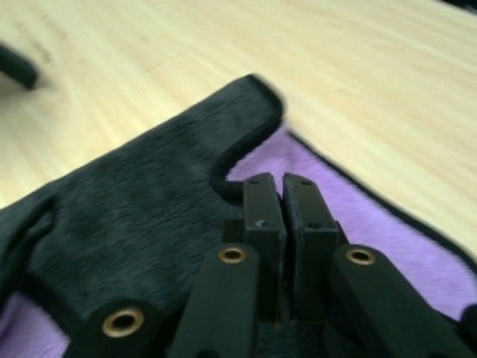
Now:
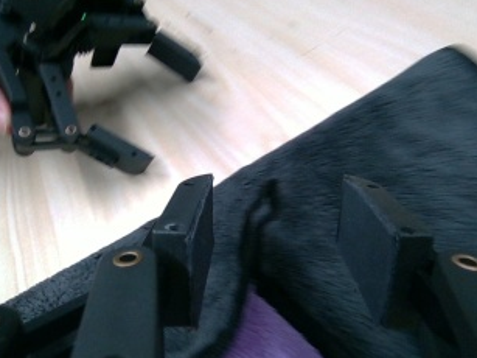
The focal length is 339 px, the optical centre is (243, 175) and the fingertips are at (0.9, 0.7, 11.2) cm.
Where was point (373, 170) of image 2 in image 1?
[169, 185]
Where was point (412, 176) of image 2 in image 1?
[200, 191]
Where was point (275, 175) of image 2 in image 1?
[76, 190]
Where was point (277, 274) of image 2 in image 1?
[54, 285]
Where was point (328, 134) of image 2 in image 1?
[132, 151]
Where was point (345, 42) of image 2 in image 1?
[187, 62]
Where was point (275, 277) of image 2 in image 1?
[52, 288]
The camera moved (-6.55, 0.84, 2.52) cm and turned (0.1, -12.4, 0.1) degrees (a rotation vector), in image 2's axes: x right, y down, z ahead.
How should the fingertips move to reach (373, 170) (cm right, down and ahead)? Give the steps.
Match in image 1: (169, 185)
Lens distortion: small
With the camera's turn undone = (169, 185) rotated by (-0.1, 12.4, -0.1) degrees = (244, 185)
Parallax in x = 244 − 373 = -129 px
Pixels from centre = 244 − 243 = 1 px
Depth = (focal length × move right − pixels from centre × move ahead) / parallax = (339 × (-6.55) − 1 × 2.52) / (-129) = (-2220.45 − 2.52) / (-129) = -2222.97 / (-129) = 17.2 cm
Right of the camera = (x − centre x) × depth / focal length = (373 − 243) × 17.2 / 339 = 6.6 cm
Down from the camera = (y − centre y) × depth / focal length = (170 − 175) × 17.2 / 339 = -0.3 cm
Offset = (right, down, depth) − fingertips = (6.6, -0.3, 17.2) − (0.9, 0.7, 11.2) = (5.7, -1.0, 6.0) cm
Would closing now pinch that exact spot? no
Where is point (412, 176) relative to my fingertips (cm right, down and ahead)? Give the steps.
Match in image 1: (200, 191)
Lens distortion: small
With the camera's turn undone = (200, 191) rotated by (-0.1, 12.4, -0.1) degrees = (274, 192)
Parallax in x = 274 − 412 = -138 px
Pixels from centre = 274 − 243 = 31 px
Depth = (focal length × move right − pixels from centre × move ahead) / parallax = (339 × (-6.55) − 31 × 2.52) / (-138) = (-2220.45 − 78.12) / (-138) = -2298.57 / (-138) = 16.7 cm
Right of the camera = (x − centre x) × depth / focal length = (412 − 243) × 16.7 / 339 = 8.3 cm
Down from the camera = (y − centre y) × depth / focal length = (176 − 175) × 16.7 / 339 = 0.0 cm
Offset = (right, down, depth) − fingertips = (8.3, 0.0, 16.7) − (0.9, 0.7, 11.2) = (7.4, -0.7, 5.5) cm
Would closing now pinch that exact spot? no
